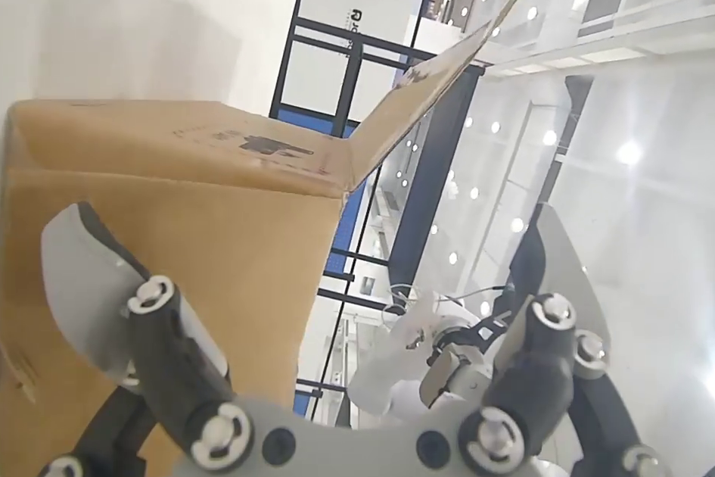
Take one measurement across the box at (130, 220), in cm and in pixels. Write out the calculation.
True size ≈ 16.2 cm
Endpoints: (6, 152), (306, 318)
Size in the image = √((306 - 6)² + (318 - 152)²) = 343 px
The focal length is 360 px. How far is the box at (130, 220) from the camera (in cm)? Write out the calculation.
Distance = focal length · true size / size in the image = 360 · 16.2 / 343 = 17.0 cm
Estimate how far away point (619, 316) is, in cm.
422.8
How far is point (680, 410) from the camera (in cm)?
343.3
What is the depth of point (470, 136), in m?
6.385
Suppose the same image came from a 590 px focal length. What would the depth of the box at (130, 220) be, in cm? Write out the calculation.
Distance = focal length · true size / size in the image = 590 · 16.2 / 343 = 27.9 cm
